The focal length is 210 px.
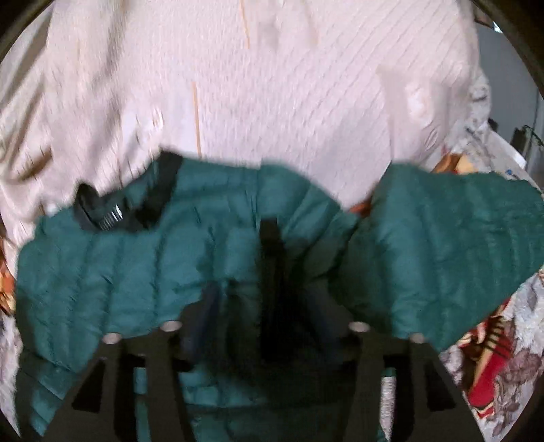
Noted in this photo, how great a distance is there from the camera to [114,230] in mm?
184

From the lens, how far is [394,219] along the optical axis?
0.129m

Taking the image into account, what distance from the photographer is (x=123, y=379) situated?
4.7cm

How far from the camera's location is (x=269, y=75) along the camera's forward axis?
18.2 cm

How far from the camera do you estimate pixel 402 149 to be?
190 millimetres

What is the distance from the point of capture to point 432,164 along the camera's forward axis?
230 millimetres

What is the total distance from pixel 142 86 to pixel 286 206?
0.782 feet

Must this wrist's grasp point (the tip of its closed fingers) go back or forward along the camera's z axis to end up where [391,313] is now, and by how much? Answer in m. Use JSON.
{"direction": "back", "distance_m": 0.020}

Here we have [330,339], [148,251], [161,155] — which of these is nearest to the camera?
[330,339]

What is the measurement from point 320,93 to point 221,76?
0.367 ft

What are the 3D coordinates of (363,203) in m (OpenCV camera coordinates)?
(0.117, -0.034, 0.222)

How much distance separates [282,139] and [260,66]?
3.67 inches

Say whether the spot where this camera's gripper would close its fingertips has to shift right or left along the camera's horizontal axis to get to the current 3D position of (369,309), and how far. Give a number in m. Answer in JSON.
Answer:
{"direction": "right", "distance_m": 0.069}

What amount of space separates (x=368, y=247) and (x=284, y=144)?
13.6cm

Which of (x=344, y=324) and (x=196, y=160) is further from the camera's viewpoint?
(x=196, y=160)

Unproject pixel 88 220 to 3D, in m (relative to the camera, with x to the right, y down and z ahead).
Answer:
(-0.204, -0.015, 0.181)

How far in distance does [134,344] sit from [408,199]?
18.8 centimetres

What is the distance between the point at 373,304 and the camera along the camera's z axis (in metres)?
0.118

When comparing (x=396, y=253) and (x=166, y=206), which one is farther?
(x=166, y=206)

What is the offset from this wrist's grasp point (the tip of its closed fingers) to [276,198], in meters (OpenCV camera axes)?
(0.011, -0.068, 0.061)

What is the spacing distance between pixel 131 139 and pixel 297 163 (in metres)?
0.207

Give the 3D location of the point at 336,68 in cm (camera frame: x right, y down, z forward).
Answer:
(8.2, -18.4, 16.9)

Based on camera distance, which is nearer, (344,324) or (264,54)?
(344,324)

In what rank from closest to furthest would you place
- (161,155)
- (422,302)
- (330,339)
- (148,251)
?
(330,339) < (422,302) < (148,251) < (161,155)

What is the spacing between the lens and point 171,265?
0.518ft

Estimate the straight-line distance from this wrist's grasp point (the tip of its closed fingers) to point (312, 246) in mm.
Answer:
70

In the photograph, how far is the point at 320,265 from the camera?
0.513 ft
